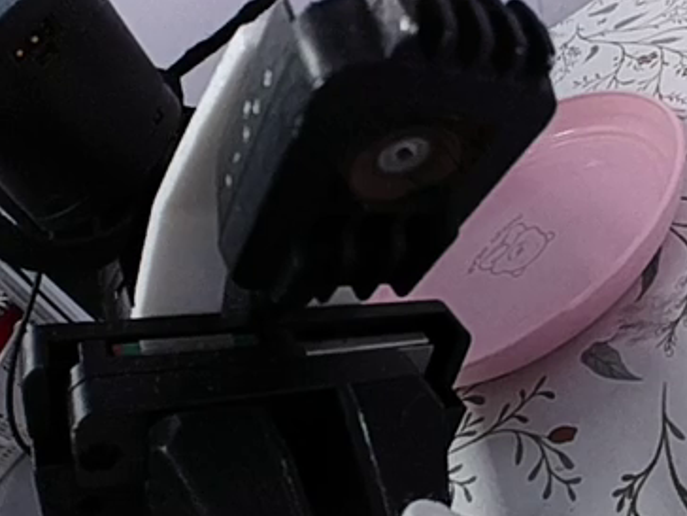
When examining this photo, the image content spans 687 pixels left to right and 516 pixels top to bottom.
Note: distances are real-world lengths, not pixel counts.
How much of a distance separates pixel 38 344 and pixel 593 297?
0.579 feet

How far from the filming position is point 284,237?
91 mm

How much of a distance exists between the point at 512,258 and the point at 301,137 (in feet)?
0.819

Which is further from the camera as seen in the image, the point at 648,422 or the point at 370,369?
the point at 648,422

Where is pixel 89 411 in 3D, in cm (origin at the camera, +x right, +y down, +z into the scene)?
(-4.4, 2.5, 10.2)

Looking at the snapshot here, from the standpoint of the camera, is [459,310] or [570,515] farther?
[459,310]

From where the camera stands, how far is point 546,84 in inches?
3.02

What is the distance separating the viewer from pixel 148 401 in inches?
4.21

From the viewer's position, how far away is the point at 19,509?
0.608 metres

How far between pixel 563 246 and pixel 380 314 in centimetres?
16.6

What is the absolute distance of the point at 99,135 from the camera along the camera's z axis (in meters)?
0.155

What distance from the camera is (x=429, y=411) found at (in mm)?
125

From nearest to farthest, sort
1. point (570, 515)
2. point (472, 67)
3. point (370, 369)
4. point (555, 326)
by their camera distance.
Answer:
point (472, 67) < point (370, 369) < point (570, 515) < point (555, 326)

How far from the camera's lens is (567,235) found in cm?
28.7

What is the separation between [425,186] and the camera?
89 millimetres

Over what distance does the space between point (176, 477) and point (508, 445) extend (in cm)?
15.5

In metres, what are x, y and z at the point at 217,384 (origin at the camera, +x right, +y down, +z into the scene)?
(-0.023, 0.023, 0.114)

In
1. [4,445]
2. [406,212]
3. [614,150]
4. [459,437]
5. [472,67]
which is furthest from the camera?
[4,445]

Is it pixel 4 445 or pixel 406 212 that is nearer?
pixel 406 212

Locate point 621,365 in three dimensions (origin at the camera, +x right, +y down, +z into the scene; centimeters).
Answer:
(9.9, 3.8, 21.3)

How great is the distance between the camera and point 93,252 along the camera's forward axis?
0.175 meters

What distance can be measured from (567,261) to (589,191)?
4.8 cm
